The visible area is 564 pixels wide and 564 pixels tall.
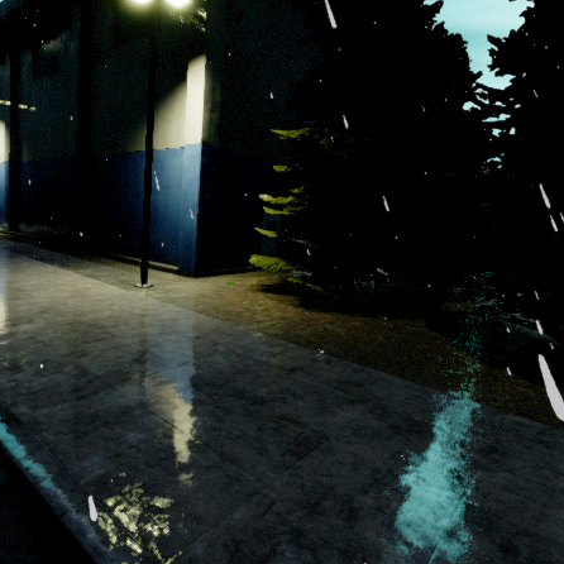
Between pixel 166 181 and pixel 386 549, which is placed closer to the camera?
pixel 386 549

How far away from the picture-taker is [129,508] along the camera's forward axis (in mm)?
3662

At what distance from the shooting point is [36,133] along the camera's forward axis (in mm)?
24359

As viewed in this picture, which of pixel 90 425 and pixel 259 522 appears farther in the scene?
pixel 90 425

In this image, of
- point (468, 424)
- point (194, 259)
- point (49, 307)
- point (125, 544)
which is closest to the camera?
point (125, 544)

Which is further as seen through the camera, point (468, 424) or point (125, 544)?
point (468, 424)

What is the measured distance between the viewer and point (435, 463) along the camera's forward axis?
193 inches

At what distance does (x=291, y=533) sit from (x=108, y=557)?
1466mm

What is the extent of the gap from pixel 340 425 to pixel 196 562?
8.69 ft

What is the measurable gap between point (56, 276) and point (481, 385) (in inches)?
494

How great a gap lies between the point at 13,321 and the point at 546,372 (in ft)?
31.2

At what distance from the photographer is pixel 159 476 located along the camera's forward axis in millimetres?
4123

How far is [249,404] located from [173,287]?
8.74 m

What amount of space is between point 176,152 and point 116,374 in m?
12.4

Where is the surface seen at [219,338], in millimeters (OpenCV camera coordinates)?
(-1327, 1123, 8398)

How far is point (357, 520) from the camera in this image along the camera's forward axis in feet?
12.8

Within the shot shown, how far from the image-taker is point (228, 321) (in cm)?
1014

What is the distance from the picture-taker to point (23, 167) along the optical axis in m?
25.9

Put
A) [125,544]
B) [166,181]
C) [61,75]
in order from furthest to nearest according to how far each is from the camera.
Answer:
[61,75] > [166,181] > [125,544]

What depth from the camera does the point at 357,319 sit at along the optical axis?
11489mm

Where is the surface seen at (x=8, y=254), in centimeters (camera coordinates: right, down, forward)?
(-1219, -122, 1682)

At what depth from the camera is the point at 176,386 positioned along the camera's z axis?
6.07 m

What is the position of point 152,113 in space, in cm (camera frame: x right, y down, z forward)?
(-430, -559, 1251)
